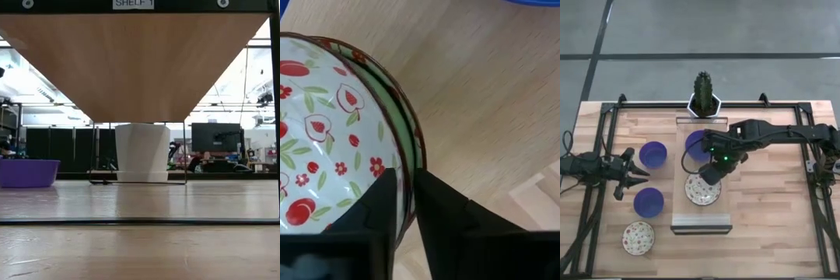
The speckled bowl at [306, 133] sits 0.081 meters from the gripper's fingertips.
